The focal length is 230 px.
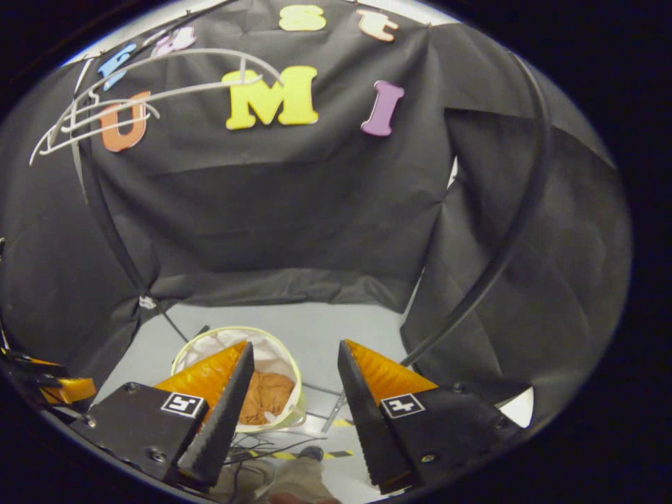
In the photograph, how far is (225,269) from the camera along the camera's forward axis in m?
1.098

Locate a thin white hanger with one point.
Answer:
[141, 112]

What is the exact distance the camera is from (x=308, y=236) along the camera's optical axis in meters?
1.090

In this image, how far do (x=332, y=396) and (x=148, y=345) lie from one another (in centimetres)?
109.0

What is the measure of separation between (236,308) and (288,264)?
1.461 ft

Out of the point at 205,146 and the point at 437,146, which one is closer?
the point at 205,146

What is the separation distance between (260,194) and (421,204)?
734 millimetres

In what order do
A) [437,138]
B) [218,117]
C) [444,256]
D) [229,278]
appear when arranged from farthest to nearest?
[229,278] > [444,256] > [437,138] > [218,117]

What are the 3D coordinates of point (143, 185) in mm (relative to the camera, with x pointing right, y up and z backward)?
(-769, 326, -629)

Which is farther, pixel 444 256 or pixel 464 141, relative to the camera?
pixel 444 256

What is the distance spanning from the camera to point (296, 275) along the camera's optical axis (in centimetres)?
128.4

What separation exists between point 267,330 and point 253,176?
35.41 inches

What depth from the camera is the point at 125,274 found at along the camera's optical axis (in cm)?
74.3

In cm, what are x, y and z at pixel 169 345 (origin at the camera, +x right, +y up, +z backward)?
(-91.0, -60.8, -89.9)

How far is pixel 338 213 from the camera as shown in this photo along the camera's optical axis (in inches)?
40.85

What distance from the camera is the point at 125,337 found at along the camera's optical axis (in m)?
0.807

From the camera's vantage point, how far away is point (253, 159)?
0.778 m

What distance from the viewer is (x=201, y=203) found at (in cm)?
81.6
